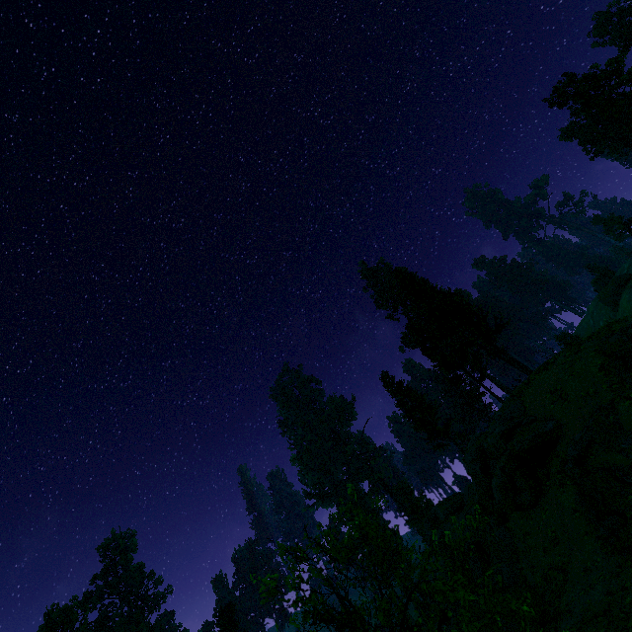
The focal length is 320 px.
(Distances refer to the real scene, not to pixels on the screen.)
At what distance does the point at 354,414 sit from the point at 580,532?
61049 millimetres

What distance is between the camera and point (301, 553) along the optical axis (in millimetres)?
9109

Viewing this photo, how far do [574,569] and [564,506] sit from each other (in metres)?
2.88

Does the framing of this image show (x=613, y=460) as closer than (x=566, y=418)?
Yes

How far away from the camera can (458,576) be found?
26.7 ft

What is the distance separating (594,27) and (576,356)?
283ft

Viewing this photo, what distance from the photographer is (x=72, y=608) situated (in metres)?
61.4

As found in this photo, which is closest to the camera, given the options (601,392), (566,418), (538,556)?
(601,392)

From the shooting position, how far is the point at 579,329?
233 feet

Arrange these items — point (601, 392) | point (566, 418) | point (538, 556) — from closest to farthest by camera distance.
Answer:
point (601, 392) < point (566, 418) < point (538, 556)

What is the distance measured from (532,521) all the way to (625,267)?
60.9 metres

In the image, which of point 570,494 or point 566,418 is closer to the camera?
point 570,494

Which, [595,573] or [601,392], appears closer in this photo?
[595,573]

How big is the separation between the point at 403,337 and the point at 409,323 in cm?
1942

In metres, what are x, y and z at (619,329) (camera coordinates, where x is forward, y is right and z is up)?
(18.88, 18.14, -0.80)

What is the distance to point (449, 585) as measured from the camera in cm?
674

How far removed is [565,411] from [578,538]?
653 centimetres

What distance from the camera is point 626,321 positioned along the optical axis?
19.2m

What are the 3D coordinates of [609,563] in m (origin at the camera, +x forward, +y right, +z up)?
(14.54, 13.52, -11.38)

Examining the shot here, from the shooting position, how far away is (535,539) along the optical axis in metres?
20.5

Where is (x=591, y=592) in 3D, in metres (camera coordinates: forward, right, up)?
(14.77, 12.85, -12.94)

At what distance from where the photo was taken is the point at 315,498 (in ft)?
259

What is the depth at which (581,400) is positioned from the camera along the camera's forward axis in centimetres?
1825
